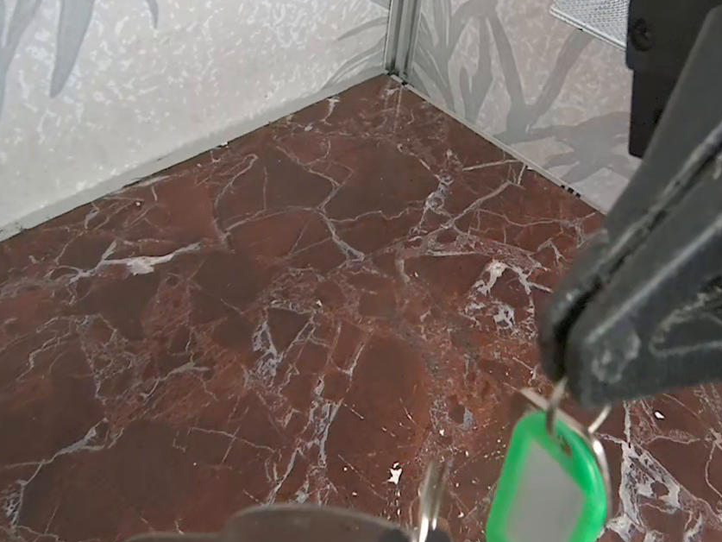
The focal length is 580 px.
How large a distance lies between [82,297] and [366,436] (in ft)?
0.891

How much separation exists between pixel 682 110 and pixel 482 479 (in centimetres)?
39.4

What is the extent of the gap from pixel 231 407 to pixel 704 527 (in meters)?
0.377

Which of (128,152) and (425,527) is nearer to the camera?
(425,527)

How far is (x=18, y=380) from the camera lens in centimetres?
47.8

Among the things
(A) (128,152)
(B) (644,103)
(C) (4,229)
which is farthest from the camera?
(A) (128,152)

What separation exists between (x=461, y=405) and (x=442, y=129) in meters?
0.383

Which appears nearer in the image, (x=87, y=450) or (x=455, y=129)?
(x=87, y=450)

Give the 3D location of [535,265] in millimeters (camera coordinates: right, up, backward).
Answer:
(189, 7, -605)

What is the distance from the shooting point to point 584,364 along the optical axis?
0.087 m

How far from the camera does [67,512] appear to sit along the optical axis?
0.419 metres

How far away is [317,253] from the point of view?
59.0 centimetres

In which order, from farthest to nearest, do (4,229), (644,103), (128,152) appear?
(128,152) → (4,229) → (644,103)

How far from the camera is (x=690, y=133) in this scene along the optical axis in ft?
0.315

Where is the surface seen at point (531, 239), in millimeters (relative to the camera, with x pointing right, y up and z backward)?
(193, 34, -631)

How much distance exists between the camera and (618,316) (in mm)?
86

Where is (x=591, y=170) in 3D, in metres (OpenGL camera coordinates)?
(0.312, 0.127, -0.745)

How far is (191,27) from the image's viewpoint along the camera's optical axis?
631 millimetres

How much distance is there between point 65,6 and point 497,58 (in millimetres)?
513

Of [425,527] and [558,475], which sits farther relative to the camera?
[425,527]

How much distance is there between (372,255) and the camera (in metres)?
0.594

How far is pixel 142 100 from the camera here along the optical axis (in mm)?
638

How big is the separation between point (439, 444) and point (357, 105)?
45.5 cm
